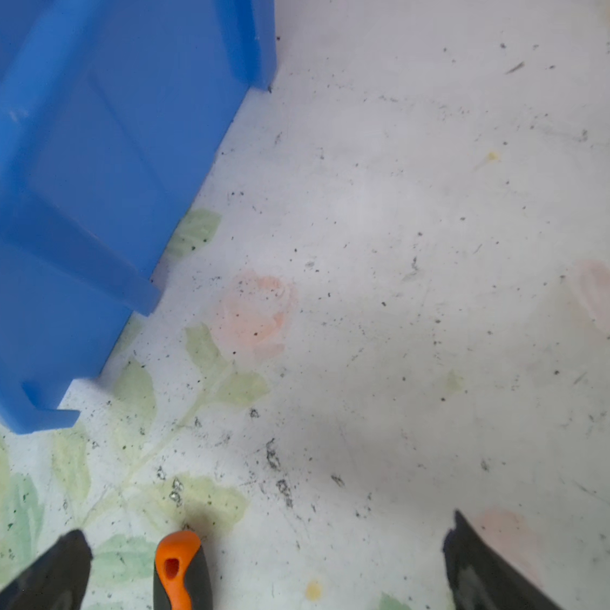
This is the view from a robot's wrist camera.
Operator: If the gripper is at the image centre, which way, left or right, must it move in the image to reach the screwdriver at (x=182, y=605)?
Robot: left
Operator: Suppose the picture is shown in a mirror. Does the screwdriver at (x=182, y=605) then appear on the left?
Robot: no
